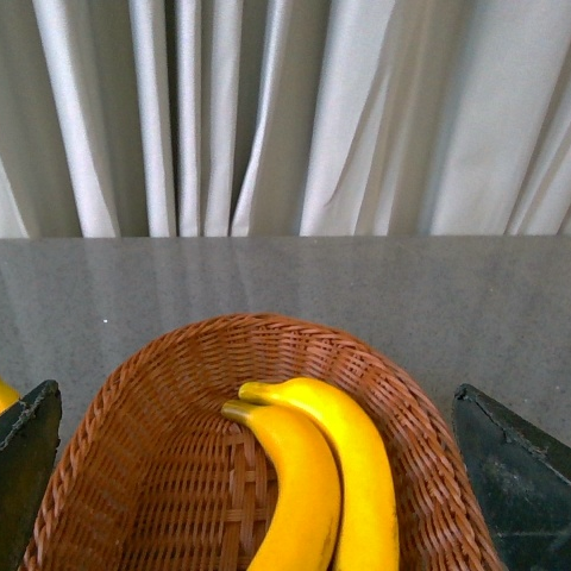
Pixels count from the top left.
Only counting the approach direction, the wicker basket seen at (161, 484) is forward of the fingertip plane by 0.144m.
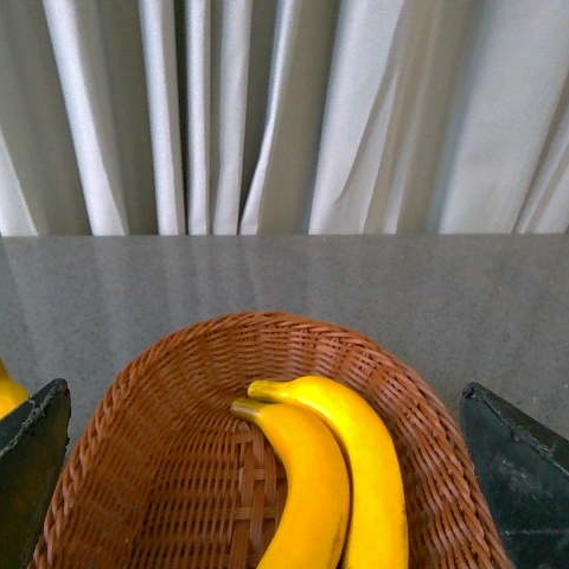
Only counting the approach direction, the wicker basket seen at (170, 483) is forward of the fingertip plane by 0.144m.
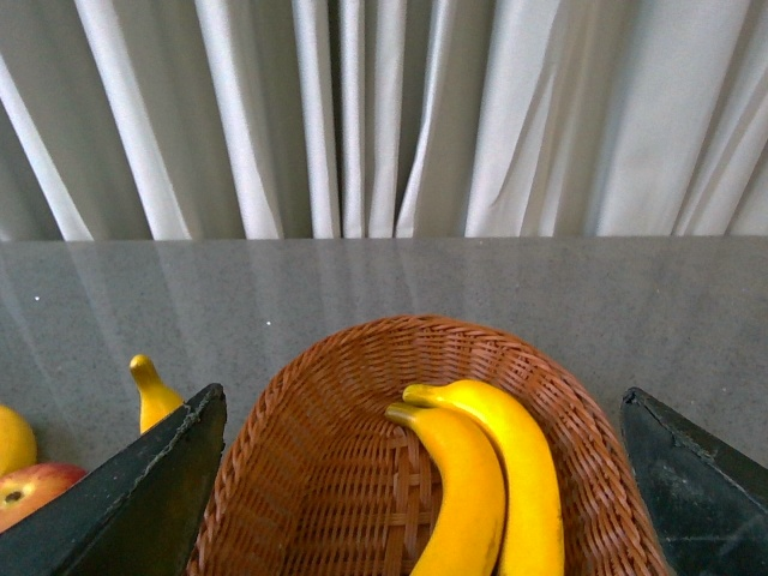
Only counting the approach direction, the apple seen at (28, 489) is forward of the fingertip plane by 0.106m.
